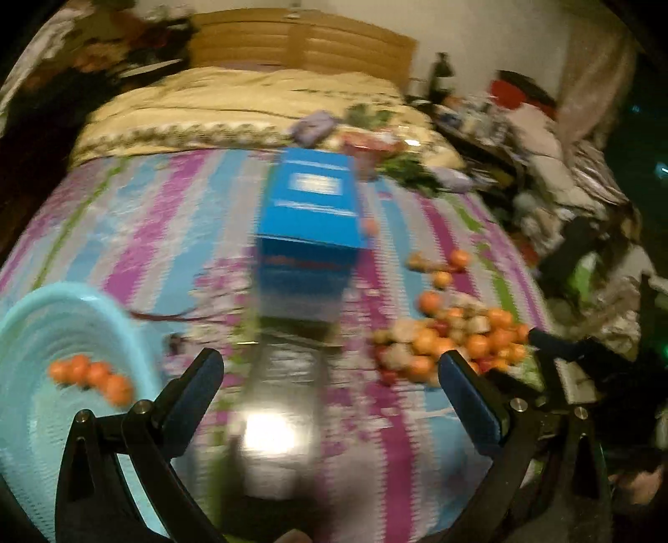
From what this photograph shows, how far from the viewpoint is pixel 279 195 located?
20.4 cm

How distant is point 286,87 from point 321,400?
120.5cm

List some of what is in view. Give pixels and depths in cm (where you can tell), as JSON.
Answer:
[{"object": "shiny dark packet", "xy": [276, 414], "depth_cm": 17.8}, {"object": "blue box", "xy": [309, 226], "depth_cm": 18.5}, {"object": "cream quilt", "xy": [234, 109], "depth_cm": 67.1}, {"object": "light blue perforated basket", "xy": [38, 318]}]

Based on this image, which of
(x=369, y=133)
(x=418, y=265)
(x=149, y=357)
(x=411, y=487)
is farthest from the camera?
(x=369, y=133)

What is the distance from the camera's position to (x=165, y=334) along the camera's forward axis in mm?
282

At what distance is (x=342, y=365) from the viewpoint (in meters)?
0.31

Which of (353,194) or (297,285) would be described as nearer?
(297,285)

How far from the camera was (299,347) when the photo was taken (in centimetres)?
22.2

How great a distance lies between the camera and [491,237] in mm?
590

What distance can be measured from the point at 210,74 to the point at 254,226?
40.75 inches

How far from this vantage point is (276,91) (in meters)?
0.83

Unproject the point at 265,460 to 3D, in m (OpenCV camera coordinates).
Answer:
(-0.050, 0.135, 0.151)

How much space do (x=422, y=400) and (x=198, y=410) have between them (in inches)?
12.14

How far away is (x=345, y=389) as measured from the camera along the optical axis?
0.29 meters

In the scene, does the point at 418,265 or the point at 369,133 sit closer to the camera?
the point at 418,265

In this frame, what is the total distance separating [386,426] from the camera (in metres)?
0.28

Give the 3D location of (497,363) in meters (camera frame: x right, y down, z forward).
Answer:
(0.253, 0.131, 0.321)

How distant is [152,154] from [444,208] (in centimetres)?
84.3
